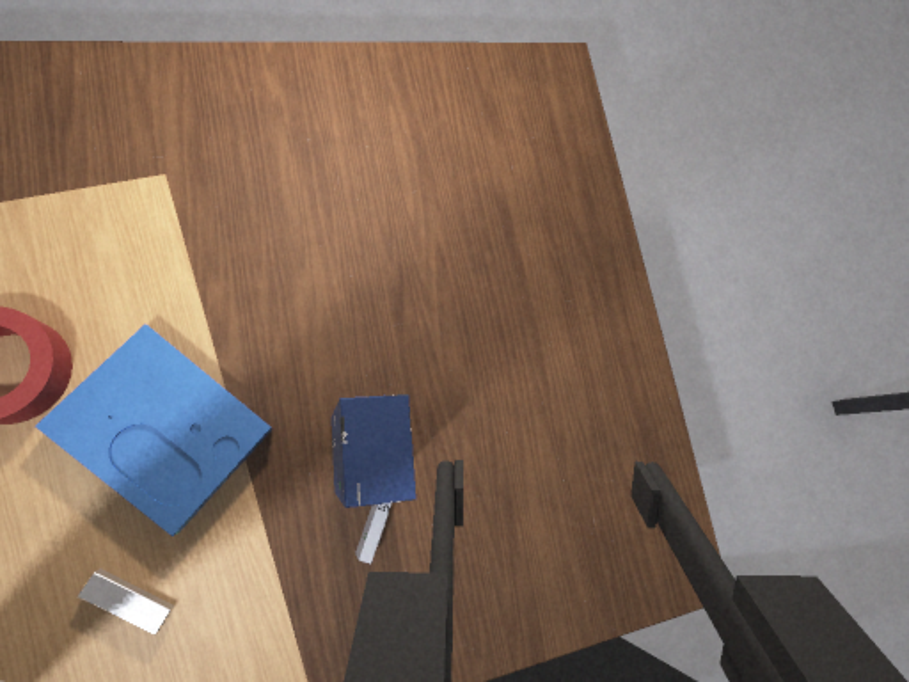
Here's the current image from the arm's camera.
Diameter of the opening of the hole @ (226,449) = 27 millimeters
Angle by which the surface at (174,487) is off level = 0 degrees
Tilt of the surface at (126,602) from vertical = 89 degrees
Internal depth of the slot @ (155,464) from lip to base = 5 millimeters
